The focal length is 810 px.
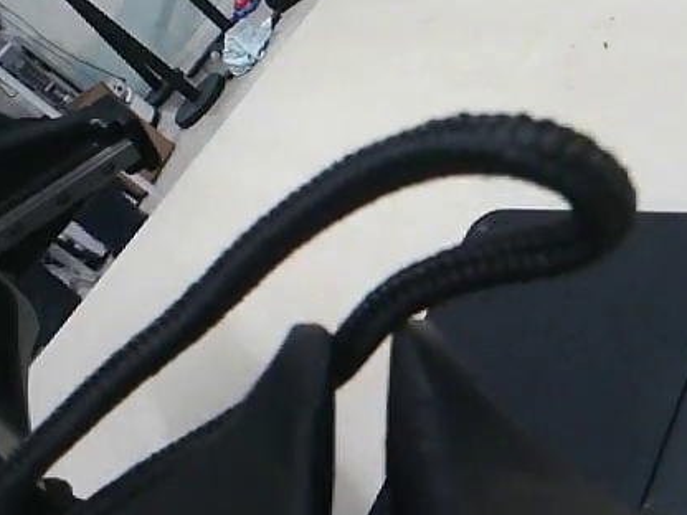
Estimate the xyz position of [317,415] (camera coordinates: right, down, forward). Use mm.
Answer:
(-3, 17, 90)

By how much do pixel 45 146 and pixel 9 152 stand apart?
1.0 centimetres

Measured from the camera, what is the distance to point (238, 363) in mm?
479

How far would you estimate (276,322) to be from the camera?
47.6 centimetres

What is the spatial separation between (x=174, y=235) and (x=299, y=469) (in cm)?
62.7

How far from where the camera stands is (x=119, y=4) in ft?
14.015

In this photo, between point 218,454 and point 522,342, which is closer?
point 218,454

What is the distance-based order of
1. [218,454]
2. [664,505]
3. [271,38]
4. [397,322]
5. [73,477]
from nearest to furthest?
[218,454] → [397,322] → [664,505] → [73,477] → [271,38]

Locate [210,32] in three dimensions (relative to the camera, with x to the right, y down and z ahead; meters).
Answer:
(-0.738, -1.250, 4.428)

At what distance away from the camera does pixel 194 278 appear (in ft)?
1.977

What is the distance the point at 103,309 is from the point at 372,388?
0.387 metres

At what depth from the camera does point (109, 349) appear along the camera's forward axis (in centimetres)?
63.6

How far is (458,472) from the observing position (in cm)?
7.7

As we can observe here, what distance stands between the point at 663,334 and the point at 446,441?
5.40 inches

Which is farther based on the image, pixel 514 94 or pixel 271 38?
pixel 271 38

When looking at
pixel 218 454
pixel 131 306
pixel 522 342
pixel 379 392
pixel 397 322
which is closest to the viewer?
pixel 218 454

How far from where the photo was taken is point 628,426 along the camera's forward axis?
0.196 metres

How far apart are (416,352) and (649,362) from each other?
0.383ft

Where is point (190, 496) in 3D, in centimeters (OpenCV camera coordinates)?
(-1.3, 2.1, 7.3)

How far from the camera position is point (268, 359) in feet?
1.501

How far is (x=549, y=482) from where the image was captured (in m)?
0.076

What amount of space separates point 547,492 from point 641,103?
0.325m

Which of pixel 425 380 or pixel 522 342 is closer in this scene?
pixel 425 380
